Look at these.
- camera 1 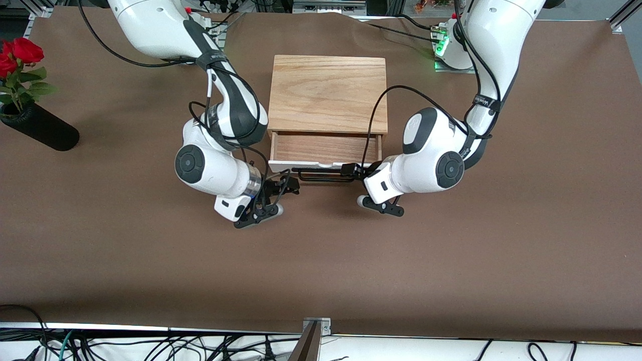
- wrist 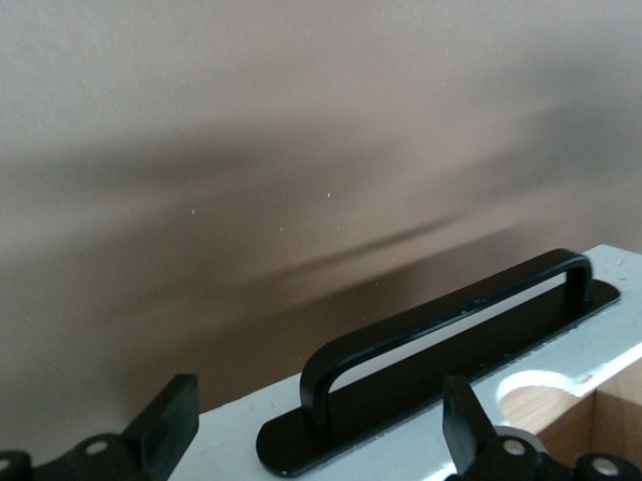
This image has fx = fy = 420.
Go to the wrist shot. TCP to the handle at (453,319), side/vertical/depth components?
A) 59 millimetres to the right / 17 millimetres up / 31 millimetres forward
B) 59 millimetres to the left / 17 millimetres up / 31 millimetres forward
A)
